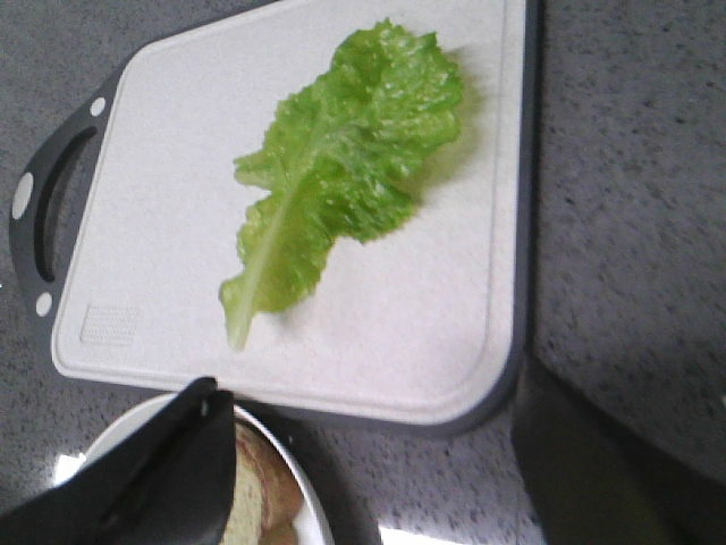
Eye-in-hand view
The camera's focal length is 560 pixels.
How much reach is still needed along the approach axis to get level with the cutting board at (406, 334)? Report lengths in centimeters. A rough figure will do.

Approximately 12 cm

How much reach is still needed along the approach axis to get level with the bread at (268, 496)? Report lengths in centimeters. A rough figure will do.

Approximately 8 cm

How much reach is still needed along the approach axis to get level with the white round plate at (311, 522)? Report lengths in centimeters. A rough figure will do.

Approximately 8 cm

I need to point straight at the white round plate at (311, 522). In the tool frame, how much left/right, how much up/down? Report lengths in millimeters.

23 mm left, then 111 mm down

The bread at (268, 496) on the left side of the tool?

Yes

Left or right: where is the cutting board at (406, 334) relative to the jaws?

Right

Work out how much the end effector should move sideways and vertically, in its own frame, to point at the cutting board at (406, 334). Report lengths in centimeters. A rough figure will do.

2 cm right, then 4 cm down

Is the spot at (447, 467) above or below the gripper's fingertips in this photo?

Below

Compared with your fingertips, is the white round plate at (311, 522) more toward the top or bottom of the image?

Bottom

